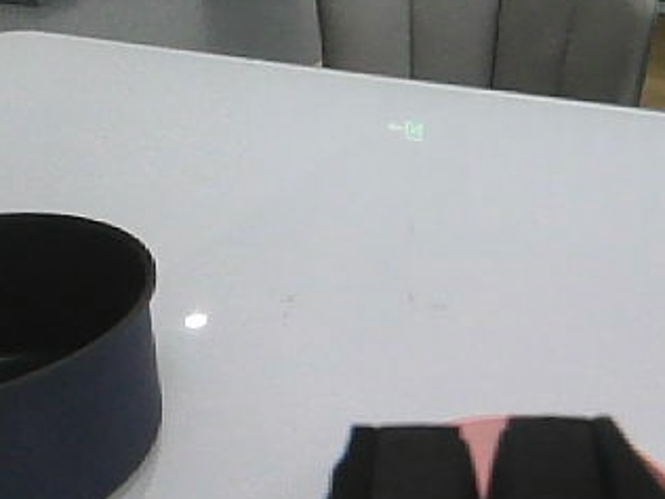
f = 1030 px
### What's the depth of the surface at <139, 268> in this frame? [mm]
512 millimeters

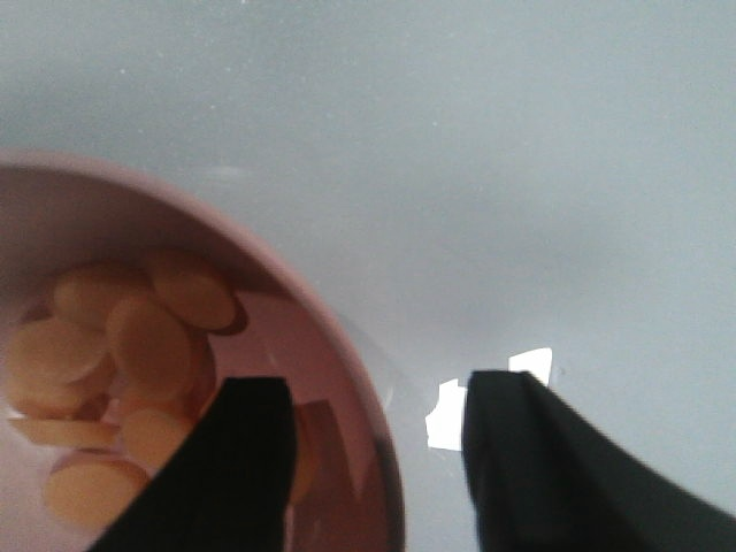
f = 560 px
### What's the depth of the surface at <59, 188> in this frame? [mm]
129 millimeters

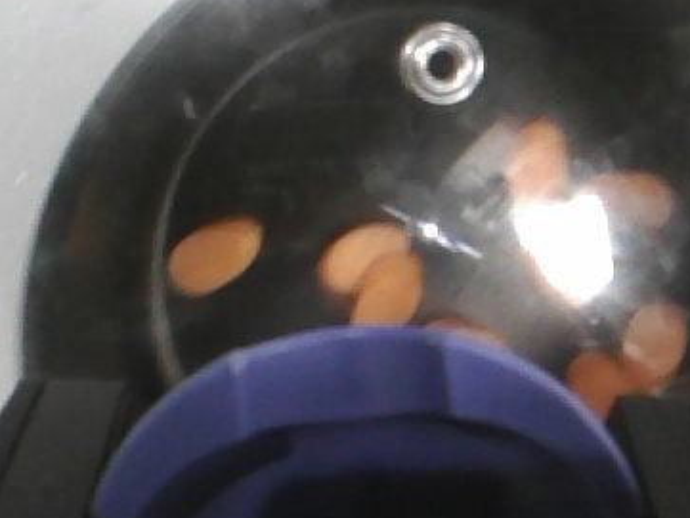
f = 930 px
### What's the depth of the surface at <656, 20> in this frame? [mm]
266 millimeters

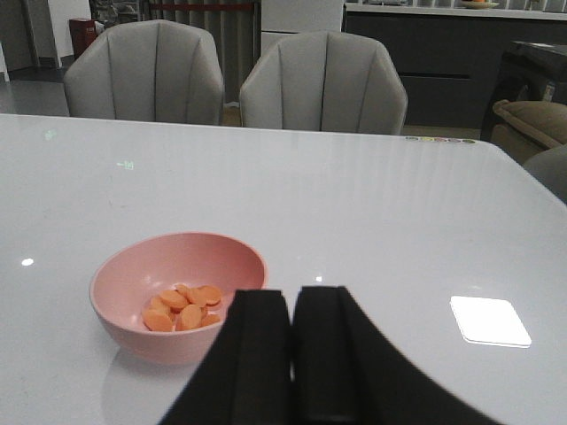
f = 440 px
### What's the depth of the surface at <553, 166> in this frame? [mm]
725 millimeters

